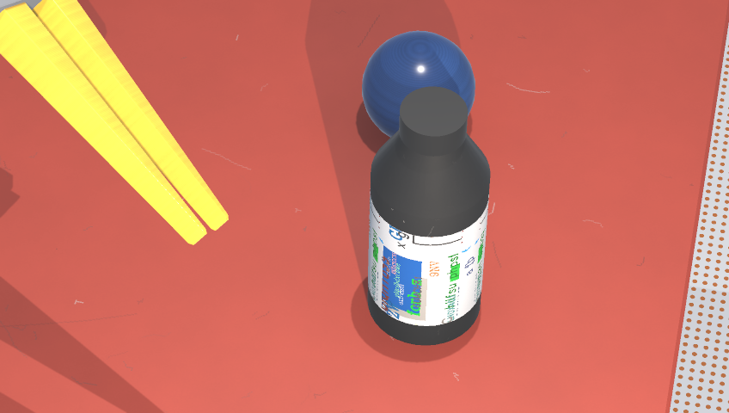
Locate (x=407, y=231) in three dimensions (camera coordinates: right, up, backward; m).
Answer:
(0.019, -0.011, -1.158)

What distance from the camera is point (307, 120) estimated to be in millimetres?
1311

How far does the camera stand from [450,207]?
1.15 meters

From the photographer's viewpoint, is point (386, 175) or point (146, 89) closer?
point (386, 175)

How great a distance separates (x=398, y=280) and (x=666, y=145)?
0.19m

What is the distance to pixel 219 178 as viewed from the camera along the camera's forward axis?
1284mm

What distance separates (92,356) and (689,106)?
33.7 cm

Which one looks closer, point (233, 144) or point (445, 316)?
point (445, 316)

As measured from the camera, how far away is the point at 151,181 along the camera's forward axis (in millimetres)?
1073

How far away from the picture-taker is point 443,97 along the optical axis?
114.0 centimetres

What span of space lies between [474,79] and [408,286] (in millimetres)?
181

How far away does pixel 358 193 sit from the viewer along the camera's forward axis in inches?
50.36

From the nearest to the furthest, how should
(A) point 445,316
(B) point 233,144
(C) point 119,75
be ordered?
1. (C) point 119,75
2. (A) point 445,316
3. (B) point 233,144

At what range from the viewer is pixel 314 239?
4.131ft

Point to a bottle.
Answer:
[427, 222]

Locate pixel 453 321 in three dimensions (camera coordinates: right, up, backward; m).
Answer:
(0.042, -0.054, -1.209)

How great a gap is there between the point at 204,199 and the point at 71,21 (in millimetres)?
95

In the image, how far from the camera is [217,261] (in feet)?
4.10
